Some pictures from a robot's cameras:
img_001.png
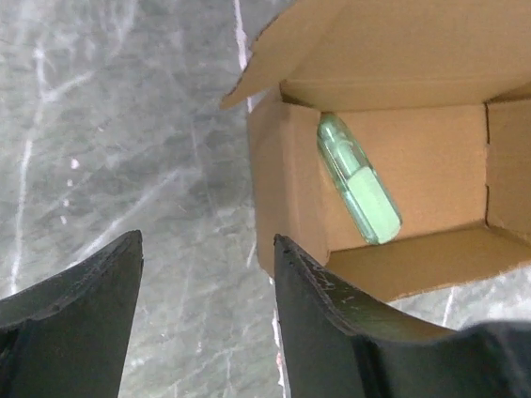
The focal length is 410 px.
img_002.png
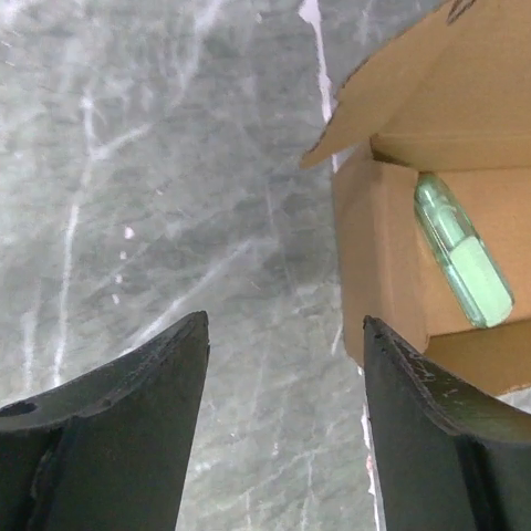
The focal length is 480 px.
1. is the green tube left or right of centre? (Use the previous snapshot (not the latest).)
right
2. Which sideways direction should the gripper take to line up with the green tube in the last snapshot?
right
